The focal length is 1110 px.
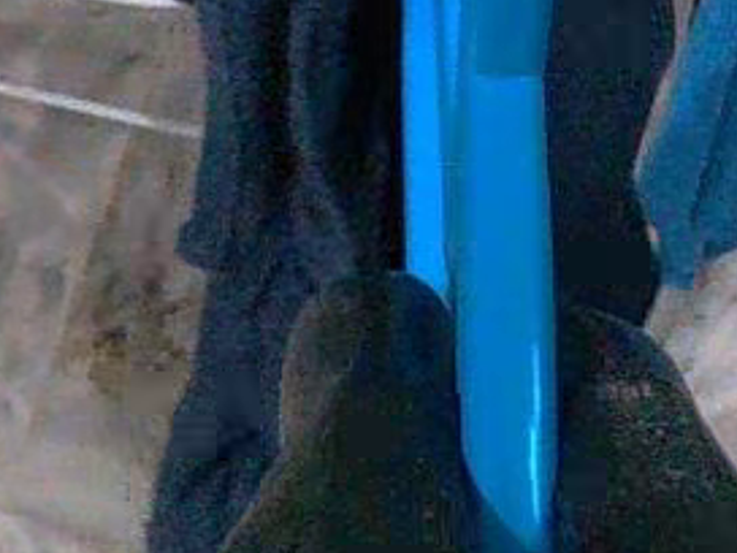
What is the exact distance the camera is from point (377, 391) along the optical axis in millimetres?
73

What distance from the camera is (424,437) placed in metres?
0.069

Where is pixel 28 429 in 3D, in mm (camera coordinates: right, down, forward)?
(-332, 150, 1077)

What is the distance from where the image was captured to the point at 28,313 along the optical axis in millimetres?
1185

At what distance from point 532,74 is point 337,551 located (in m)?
0.034

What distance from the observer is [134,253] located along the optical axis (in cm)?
124.3

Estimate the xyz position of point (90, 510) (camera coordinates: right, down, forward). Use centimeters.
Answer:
(-25.5, 21.6, 101.0)

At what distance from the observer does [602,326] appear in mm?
79

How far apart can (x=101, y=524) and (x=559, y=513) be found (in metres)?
0.989

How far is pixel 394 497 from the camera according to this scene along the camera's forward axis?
64mm

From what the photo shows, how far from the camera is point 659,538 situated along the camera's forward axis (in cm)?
6.2

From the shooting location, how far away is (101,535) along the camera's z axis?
0.992 m

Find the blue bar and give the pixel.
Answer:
(497,150)

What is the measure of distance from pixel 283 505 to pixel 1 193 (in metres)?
1.336
